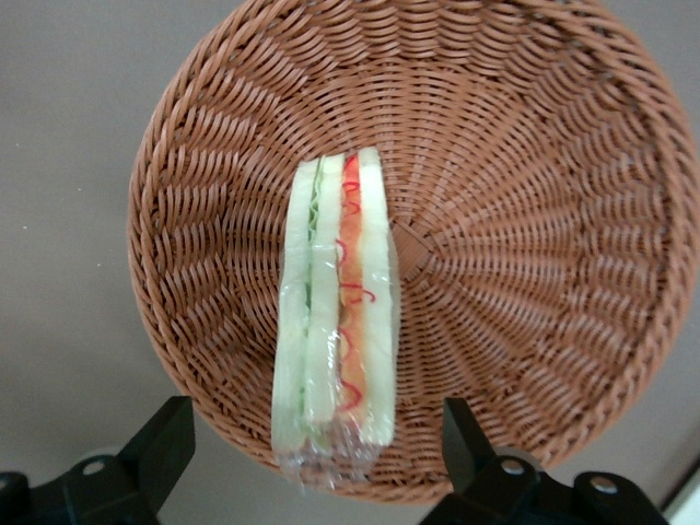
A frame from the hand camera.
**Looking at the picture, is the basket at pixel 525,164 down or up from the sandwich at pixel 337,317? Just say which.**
up

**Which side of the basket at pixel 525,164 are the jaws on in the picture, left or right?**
left

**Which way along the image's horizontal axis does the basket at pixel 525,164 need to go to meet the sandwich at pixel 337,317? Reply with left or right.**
left

